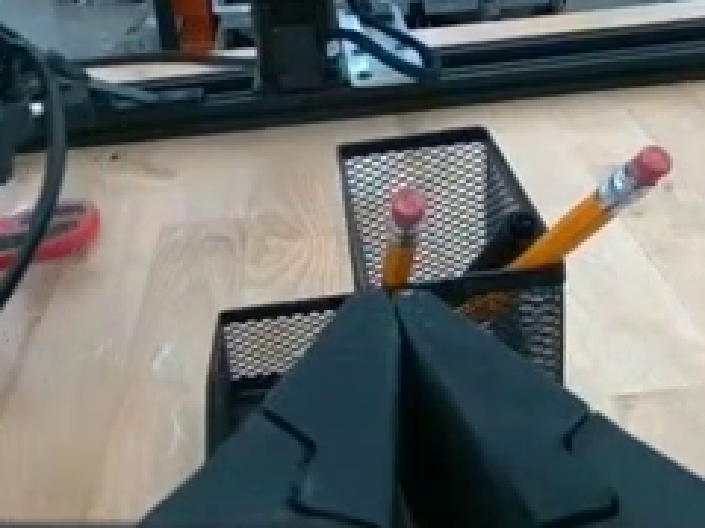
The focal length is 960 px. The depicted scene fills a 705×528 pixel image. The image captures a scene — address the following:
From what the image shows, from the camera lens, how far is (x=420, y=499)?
9.1 centimetres

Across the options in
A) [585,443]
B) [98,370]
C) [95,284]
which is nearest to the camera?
[585,443]

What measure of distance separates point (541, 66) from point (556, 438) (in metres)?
0.56

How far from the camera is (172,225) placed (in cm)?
50.5

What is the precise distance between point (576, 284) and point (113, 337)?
7.95 inches

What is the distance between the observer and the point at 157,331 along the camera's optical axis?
420 millimetres

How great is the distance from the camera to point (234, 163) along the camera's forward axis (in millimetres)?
567

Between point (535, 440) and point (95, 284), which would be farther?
point (95, 284)

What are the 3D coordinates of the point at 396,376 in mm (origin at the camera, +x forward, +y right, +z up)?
(86, 4, -10)

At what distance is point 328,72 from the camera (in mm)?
623

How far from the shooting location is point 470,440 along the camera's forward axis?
0.07m

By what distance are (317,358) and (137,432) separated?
0.29 metres

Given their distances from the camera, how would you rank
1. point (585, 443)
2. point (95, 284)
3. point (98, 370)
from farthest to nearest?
1. point (95, 284)
2. point (98, 370)
3. point (585, 443)

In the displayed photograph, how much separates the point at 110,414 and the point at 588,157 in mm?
297

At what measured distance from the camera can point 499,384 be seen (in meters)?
0.08

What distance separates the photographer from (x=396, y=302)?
10.2 cm

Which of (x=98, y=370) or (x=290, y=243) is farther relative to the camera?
(x=290, y=243)

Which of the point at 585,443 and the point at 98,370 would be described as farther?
the point at 98,370

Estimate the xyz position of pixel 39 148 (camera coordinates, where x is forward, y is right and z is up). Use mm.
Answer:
(600, -200, 73)

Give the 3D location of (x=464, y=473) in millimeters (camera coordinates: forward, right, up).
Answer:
(75, 8, -16)

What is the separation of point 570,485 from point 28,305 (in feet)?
1.37

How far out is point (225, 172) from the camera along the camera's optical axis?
555 mm

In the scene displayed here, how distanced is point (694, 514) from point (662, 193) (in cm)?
45.0
